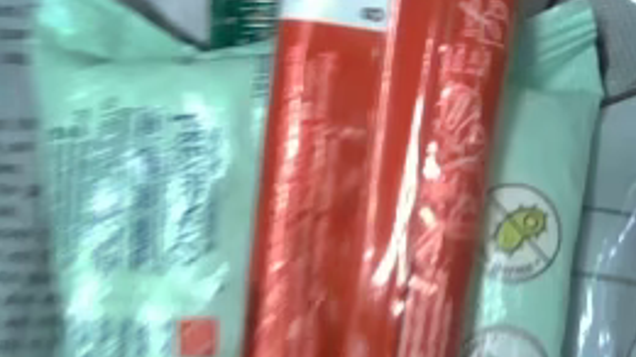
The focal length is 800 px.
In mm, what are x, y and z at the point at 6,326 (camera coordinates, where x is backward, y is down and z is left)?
(-125, 23, 49)

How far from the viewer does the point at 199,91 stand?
0.350 feet

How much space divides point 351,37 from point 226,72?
0.065ft

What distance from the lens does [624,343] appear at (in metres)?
0.110

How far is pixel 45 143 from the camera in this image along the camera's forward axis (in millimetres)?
113

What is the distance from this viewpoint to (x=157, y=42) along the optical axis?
119 millimetres

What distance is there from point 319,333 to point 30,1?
0.071m

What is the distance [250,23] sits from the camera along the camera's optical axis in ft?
0.415

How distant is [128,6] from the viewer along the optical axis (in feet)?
0.407

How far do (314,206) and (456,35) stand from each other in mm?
26

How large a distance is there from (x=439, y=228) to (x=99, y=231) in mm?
46

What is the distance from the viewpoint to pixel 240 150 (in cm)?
10.4

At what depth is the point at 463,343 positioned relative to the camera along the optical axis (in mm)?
101

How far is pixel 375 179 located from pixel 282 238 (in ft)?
0.045

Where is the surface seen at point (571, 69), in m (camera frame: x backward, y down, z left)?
(-0.107, -0.014, -0.034)

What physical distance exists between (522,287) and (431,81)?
0.097 feet

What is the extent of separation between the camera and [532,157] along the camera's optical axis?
4.06 inches

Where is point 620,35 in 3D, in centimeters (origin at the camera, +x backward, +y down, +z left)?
(-10.9, -1.9, -4.1)
